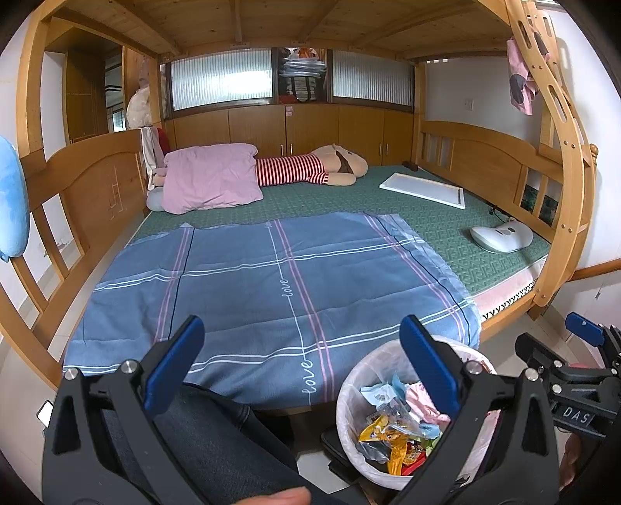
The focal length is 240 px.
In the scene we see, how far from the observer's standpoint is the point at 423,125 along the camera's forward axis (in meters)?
1.551

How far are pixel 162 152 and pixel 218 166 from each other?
19.98 inches

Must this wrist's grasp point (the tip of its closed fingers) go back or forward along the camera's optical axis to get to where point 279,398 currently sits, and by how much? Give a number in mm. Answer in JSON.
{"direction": "forward", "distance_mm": 243}

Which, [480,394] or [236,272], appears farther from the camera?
[236,272]

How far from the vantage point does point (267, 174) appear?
49.96 inches

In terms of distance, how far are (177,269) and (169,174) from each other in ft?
2.047

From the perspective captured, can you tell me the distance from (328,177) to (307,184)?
0.420ft

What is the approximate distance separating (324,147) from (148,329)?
1.350 meters

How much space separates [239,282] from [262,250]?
159 millimetres

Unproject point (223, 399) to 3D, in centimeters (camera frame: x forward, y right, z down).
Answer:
(28.4, -11.2, 21.6)

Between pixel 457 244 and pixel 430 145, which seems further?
pixel 430 145

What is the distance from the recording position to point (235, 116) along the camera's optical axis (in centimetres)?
138.8

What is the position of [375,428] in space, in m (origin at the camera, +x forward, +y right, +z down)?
(0.297, 0.122, 0.291)

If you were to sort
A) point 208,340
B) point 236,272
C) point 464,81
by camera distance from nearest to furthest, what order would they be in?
point 208,340, point 236,272, point 464,81

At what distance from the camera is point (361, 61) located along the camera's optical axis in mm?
1347

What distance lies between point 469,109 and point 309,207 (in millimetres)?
1343

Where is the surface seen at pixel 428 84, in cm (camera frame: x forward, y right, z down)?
(137.5, 103.4, -134.6)

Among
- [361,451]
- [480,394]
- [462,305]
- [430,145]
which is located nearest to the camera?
[480,394]

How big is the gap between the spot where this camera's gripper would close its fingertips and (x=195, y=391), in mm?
256

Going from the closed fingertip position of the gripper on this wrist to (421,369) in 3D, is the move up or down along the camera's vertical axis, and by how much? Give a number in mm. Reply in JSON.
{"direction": "down", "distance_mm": 19}

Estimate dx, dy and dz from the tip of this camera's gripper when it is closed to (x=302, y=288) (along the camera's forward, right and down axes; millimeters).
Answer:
(458, 5, 59)

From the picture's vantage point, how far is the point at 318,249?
736 mm

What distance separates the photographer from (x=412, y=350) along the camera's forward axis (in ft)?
0.326

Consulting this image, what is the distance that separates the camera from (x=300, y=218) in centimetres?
92.9

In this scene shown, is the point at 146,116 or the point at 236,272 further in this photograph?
the point at 146,116

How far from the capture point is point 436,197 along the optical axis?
1.153 m

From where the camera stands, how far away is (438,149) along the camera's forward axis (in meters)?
1.461
